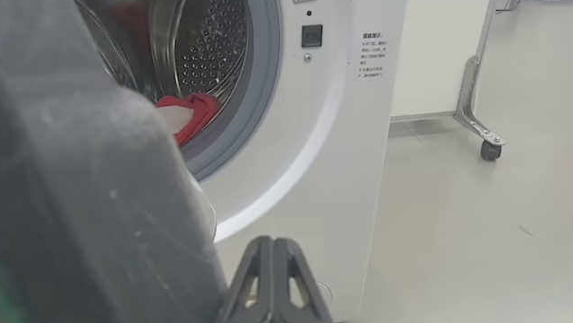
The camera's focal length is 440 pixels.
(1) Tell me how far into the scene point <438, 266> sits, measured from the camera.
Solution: Close to 35.9 in.
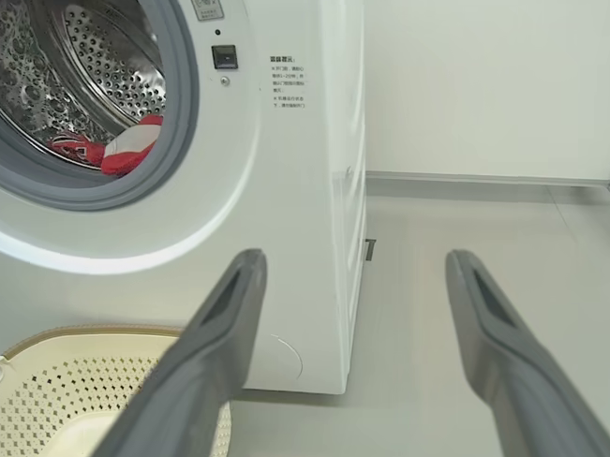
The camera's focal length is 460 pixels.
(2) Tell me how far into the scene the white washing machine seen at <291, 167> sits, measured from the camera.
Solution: Close to 17.9 in.
